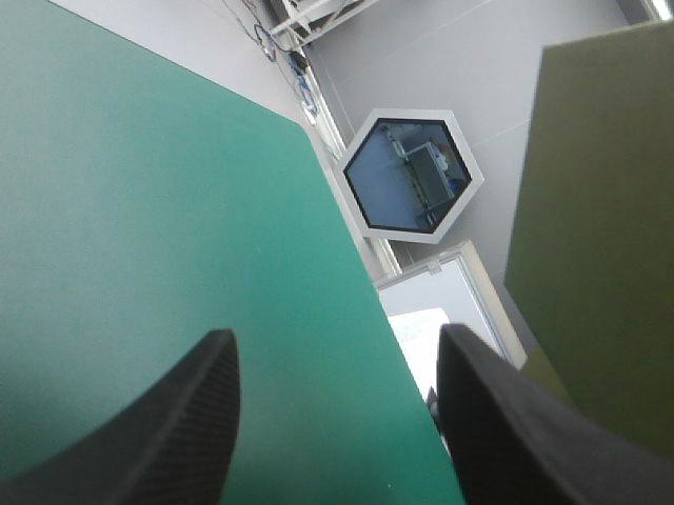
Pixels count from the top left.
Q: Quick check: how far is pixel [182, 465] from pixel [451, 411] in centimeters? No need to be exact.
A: 5 centimeters
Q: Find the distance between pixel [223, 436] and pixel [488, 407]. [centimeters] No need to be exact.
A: 5 centimeters
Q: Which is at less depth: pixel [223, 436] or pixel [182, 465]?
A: pixel [182, 465]
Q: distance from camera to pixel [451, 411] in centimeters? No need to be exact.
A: 11 centimeters
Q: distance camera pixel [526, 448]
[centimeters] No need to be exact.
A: 7 centimeters
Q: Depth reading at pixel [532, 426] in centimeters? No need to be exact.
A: 8 centimeters
